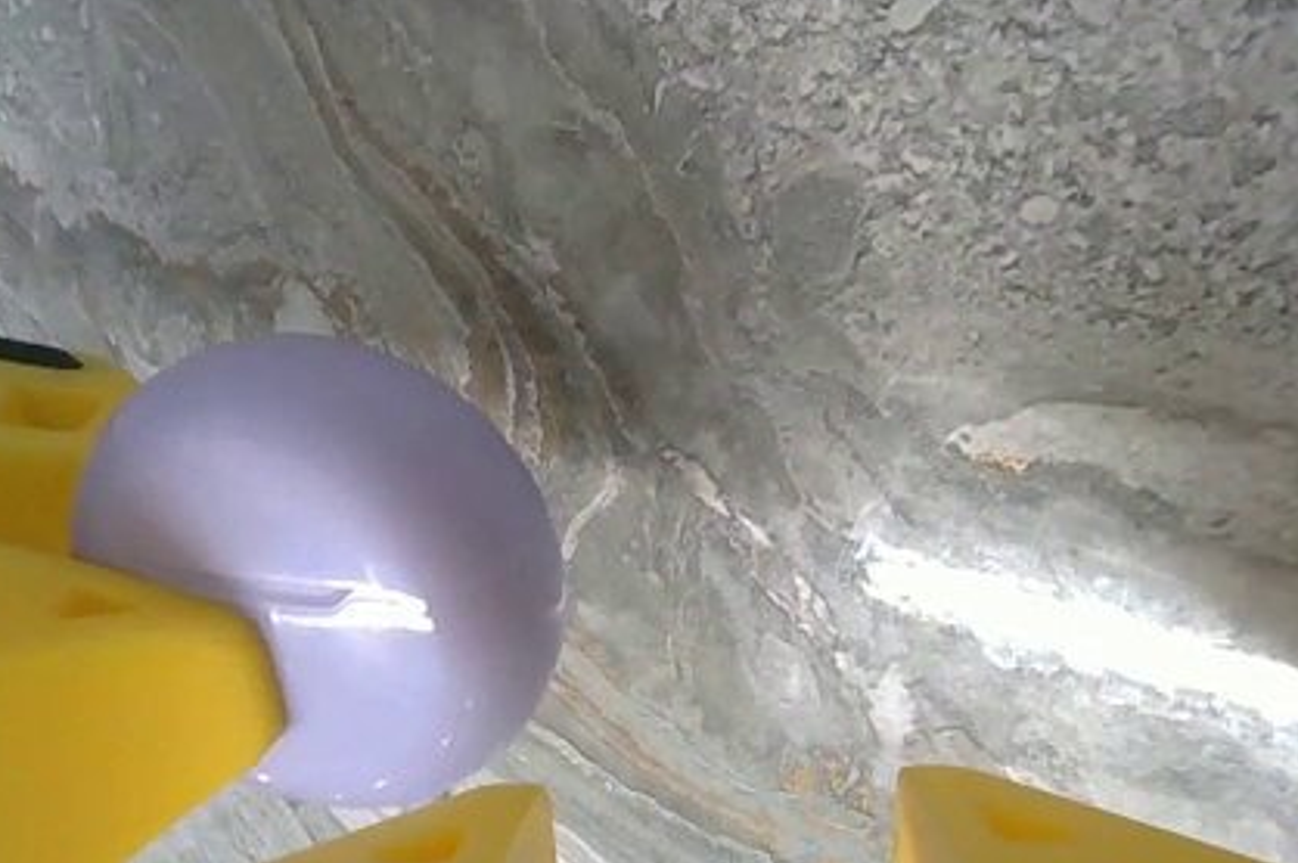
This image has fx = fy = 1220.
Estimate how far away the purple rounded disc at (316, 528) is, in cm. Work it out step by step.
Actual size ≈ 4.9 cm
Edge pixels: (181, 362), (497, 749)
Size in the image = √((497 - 181)² + (749 - 362)²) = 500 px
Depth = focal length × actual size / size in the image = 1220 × 4.9 / 500 = 12.0 cm
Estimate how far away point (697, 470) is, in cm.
13.8
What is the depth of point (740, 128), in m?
0.120
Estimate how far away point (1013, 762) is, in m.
0.121
